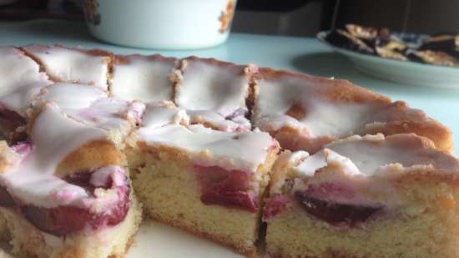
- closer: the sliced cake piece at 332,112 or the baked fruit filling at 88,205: The baked fruit filling.
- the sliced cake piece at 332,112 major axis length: 80 millimetres.
